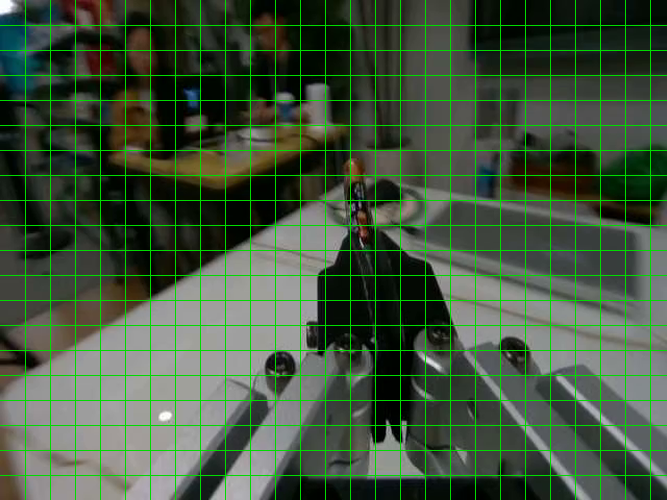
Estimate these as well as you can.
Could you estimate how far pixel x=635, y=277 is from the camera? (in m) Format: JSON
{"value_m": 0.44}
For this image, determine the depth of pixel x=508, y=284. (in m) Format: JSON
{"value_m": 0.49}
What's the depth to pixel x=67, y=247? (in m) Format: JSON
{"value_m": 2.93}
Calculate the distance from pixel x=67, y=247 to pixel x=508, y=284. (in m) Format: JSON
{"value_m": 3.54}
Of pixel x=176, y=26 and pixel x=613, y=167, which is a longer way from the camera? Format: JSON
{"value": "pixel x=176, y=26"}
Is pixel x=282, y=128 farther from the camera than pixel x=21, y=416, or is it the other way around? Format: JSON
{"value": "pixel x=282, y=128"}
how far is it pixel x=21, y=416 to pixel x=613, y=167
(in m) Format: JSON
{"value_m": 2.15}
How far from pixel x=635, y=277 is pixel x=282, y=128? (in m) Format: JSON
{"value_m": 1.56}
